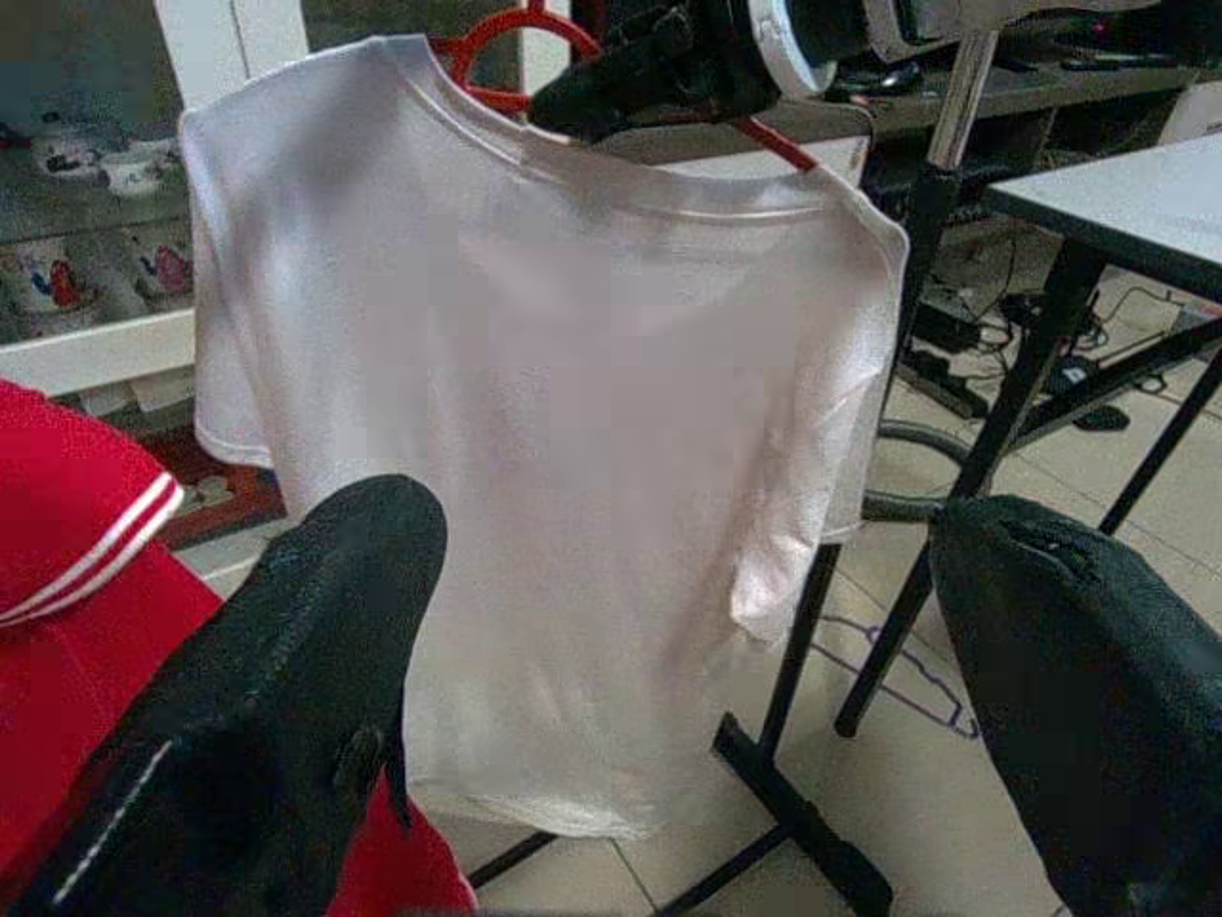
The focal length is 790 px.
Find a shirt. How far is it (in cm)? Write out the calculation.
Pixel: (554, 383)
Edges: (197, 346), (816, 548)
Span in pixels = sqrt((816 - 197)**2 + (548 - 346)**2) = 651 px
True span ~ 36.2 cm
Depth = focal length * true span / span in pixels = 790 * 36.2 / 651 = 43.9 cm
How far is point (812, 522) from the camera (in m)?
0.437
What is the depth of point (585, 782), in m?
0.635
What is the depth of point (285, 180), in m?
0.378
